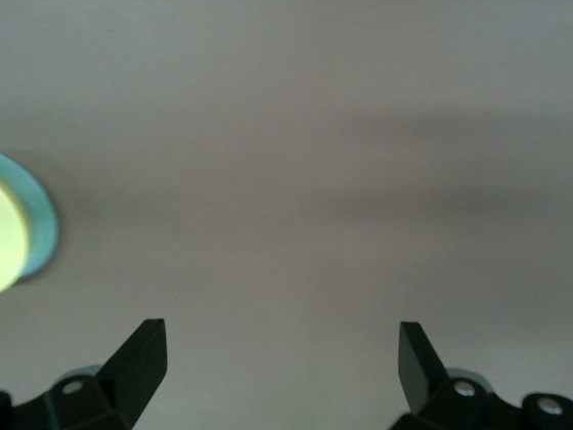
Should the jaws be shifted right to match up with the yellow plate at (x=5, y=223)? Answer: Nope
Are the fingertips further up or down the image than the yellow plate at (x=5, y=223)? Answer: Down
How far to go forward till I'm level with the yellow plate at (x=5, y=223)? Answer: 27.5 centimeters
